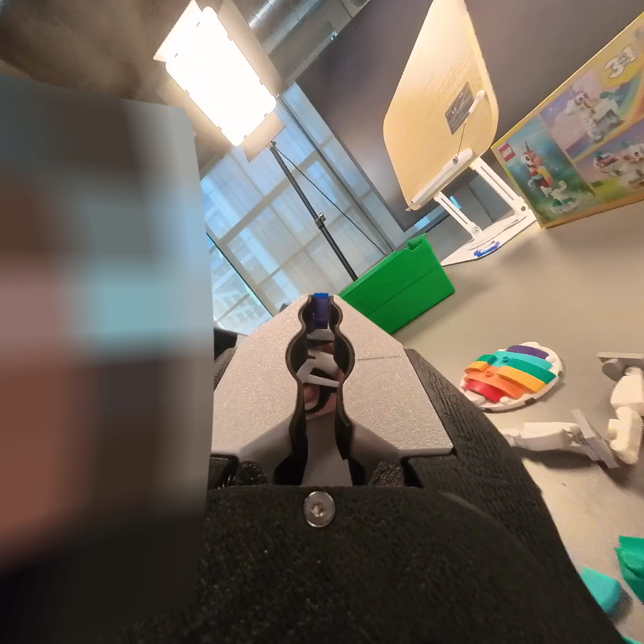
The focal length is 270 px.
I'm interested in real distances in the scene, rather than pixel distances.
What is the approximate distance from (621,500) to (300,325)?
0.434ft

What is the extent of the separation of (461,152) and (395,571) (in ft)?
1.877

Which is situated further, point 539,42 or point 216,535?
point 539,42

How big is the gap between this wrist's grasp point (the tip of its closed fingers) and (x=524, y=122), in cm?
37.1

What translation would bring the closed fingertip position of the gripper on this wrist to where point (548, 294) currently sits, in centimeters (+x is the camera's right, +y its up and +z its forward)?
(20.4, 1.1, 8.9)

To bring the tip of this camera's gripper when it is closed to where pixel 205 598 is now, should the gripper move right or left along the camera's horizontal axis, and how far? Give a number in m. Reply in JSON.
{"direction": "left", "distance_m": 0.017}

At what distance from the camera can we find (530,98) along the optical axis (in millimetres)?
1241

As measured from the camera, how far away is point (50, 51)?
1685 mm

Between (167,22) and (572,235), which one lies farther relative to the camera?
(167,22)

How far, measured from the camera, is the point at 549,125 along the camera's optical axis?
0.988 ft

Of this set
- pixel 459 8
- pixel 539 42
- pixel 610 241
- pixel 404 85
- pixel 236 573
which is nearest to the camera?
pixel 236 573

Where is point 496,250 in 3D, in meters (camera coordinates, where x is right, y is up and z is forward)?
(0.297, 0.121, 0.458)

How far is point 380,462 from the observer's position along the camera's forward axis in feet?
0.219

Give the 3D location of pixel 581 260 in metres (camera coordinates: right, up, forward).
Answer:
(0.244, 0.058, 0.254)

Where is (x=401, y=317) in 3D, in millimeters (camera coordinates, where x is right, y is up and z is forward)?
(131, 8, 441)

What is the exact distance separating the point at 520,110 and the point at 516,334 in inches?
65.00

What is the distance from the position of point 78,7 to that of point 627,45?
9.075 ft

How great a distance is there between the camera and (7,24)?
4.919 feet

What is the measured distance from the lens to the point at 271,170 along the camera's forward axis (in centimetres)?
282.5

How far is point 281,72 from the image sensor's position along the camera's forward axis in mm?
2539

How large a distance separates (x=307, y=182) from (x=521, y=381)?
3.057 metres

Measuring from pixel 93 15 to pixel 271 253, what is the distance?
1.956 meters

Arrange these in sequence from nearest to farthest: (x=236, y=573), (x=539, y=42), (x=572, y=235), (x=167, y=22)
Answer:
(x=236, y=573)
(x=572, y=235)
(x=539, y=42)
(x=167, y=22)

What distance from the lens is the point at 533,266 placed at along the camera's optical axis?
312mm

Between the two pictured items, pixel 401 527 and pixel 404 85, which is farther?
pixel 404 85

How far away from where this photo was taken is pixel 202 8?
0.727m

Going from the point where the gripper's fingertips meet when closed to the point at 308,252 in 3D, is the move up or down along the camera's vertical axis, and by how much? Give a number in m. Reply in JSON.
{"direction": "up", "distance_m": 0.750}
